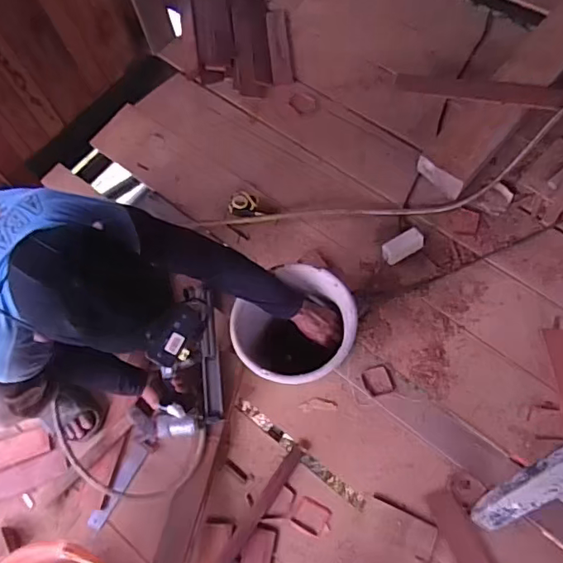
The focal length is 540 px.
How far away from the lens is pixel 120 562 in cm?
122.4

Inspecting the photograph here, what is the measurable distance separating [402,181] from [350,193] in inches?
5.84

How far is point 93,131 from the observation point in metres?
1.688

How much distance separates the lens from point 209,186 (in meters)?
1.570

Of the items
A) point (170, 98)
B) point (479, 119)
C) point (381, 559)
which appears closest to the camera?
point (381, 559)

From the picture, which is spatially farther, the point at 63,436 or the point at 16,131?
the point at 16,131

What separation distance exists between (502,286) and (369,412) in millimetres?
459

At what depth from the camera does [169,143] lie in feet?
5.306

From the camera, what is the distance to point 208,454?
1.275 meters

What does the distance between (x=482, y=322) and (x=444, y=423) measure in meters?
0.264

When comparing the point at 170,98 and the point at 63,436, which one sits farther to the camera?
the point at 170,98

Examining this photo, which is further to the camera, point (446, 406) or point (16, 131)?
point (16, 131)

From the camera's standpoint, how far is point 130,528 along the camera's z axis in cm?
125.4

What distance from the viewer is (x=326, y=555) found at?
119.3 cm

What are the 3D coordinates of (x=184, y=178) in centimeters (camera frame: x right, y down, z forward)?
(-28.2, -29.9, 157.6)

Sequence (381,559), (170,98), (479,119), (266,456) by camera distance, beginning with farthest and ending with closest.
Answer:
(170,98)
(479,119)
(266,456)
(381,559)

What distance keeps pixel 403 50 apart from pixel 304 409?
3.566 ft

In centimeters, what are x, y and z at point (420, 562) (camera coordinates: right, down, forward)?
(29.8, 60.2, 116.3)

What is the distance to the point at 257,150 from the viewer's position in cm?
159.0

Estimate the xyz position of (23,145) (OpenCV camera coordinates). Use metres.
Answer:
(-0.752, -0.398, 1.578)

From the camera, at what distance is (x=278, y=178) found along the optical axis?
5.169ft

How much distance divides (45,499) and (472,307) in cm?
113.2

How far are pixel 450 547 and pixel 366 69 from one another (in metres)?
1.289
